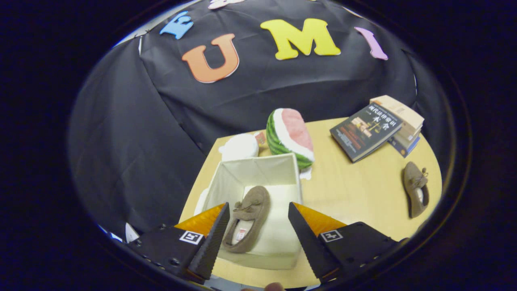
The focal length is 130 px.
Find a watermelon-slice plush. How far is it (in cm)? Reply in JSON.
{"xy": [288, 136], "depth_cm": 38.8}
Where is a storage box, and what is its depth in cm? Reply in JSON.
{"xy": [270, 172], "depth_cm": 33.2}
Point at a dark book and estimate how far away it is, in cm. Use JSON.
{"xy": [370, 126], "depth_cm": 34.8}
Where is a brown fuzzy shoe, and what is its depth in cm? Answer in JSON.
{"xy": [252, 210], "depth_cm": 30.1}
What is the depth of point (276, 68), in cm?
54.1
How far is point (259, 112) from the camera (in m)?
0.729
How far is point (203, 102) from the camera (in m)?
0.690
